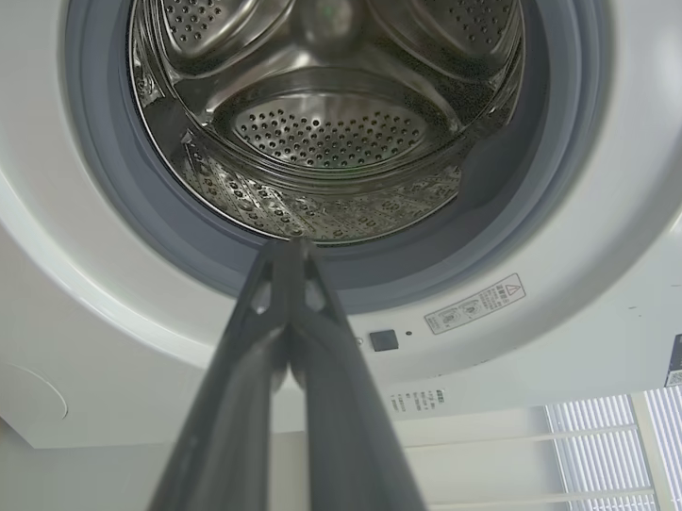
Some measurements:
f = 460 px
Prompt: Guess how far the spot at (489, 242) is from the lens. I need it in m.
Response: Around 0.359 m.

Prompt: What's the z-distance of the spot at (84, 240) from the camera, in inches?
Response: Around 14.5 in.

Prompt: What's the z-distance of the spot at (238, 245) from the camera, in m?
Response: Around 0.417 m.

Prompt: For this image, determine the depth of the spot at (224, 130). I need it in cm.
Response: Around 71.4 cm.

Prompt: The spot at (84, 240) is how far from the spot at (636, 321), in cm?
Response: Around 44.4 cm.

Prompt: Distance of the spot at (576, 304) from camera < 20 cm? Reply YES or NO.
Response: NO.

